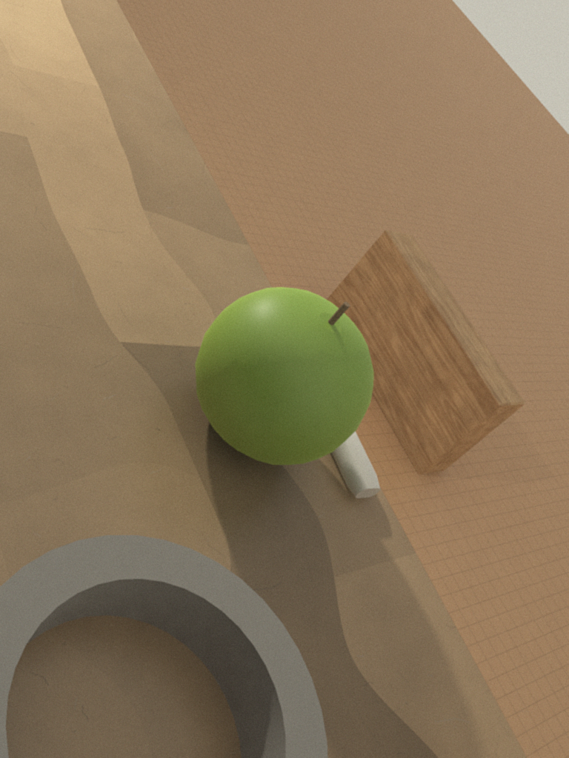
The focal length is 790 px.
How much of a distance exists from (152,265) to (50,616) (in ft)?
0.608

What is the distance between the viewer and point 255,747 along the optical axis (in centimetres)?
22.6

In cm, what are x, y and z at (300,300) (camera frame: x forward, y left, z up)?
(28.6, -0.6, 2.8)

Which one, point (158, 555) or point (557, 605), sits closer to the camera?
point (158, 555)

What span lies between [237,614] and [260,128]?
2.472m

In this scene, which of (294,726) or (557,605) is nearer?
(294,726)

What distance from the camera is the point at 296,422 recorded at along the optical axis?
27.3cm

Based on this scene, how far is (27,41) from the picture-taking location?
415mm

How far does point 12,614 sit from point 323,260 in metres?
2.080

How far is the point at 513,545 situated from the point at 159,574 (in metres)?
1.778

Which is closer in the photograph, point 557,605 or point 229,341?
point 229,341

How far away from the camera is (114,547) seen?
22.3cm

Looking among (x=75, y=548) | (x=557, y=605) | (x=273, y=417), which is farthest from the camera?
(x=557, y=605)

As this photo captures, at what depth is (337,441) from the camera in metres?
0.289

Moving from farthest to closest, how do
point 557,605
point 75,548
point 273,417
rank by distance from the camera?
point 557,605 > point 273,417 > point 75,548

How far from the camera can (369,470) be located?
33.2 centimetres

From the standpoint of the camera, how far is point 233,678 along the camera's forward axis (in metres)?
0.237

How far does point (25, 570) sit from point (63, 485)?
5.4 centimetres

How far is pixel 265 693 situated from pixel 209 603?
0.098 feet

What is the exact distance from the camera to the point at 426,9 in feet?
16.131

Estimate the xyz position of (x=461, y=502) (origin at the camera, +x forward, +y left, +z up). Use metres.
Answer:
(1.865, -0.417, -0.293)

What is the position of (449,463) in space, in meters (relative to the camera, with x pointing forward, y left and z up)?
(1.866, -0.389, -0.198)

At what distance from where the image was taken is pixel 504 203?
340.8cm
